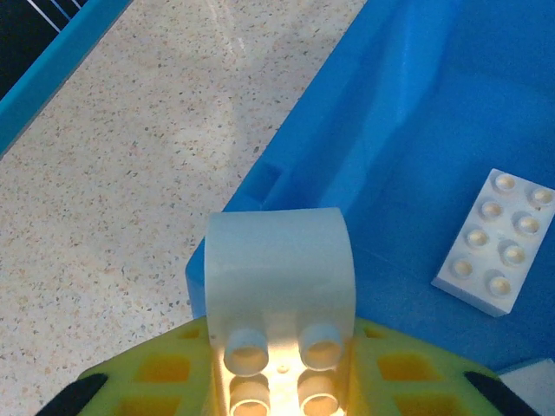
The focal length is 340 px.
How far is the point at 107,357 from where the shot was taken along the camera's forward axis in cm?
20.4

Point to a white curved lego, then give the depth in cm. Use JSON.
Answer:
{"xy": [282, 277], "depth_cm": 7.2}

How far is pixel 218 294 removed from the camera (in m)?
0.070

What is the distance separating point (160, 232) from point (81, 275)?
6.4 centimetres

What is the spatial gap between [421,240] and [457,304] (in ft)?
0.119

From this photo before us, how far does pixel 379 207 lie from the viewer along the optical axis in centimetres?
19.4

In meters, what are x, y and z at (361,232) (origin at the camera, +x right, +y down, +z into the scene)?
(0.046, 0.012, 0.192)

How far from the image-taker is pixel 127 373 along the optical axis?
6.5 cm

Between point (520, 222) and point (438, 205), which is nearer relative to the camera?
point (520, 222)

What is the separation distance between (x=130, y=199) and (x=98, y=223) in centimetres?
2.9

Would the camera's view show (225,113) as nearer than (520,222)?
No

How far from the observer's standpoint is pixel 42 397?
20.4 cm

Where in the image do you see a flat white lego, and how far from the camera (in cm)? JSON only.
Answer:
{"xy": [496, 243], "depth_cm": 15.4}

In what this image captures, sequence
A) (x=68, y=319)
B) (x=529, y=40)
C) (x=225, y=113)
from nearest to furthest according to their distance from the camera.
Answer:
(x=529, y=40) → (x=68, y=319) → (x=225, y=113)

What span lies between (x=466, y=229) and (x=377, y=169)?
0.168 ft

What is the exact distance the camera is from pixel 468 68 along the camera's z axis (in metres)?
0.201

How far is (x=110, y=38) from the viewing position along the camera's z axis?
0.334m

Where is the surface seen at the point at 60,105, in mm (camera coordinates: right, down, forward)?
(-203, -99, 312)

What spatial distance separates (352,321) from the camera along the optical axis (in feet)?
0.243
